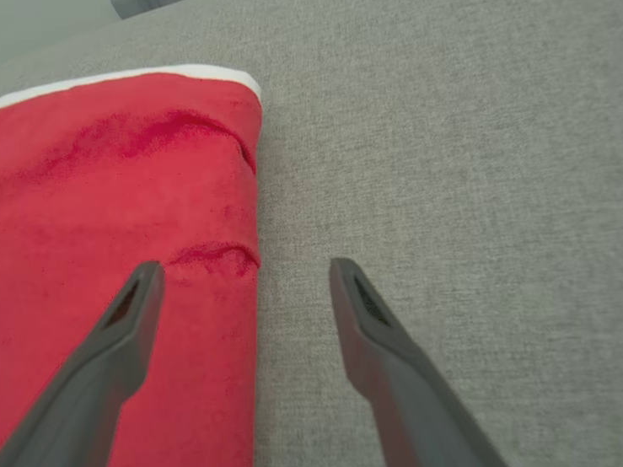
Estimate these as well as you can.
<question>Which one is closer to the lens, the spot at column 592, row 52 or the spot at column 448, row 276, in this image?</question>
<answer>The spot at column 448, row 276</answer>
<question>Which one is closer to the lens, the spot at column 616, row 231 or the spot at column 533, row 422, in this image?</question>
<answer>The spot at column 533, row 422</answer>
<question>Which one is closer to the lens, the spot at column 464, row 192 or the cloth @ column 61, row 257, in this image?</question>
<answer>The cloth @ column 61, row 257</answer>
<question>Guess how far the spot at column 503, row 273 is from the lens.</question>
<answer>About 155 millimetres</answer>
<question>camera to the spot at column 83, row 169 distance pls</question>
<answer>About 153 millimetres</answer>
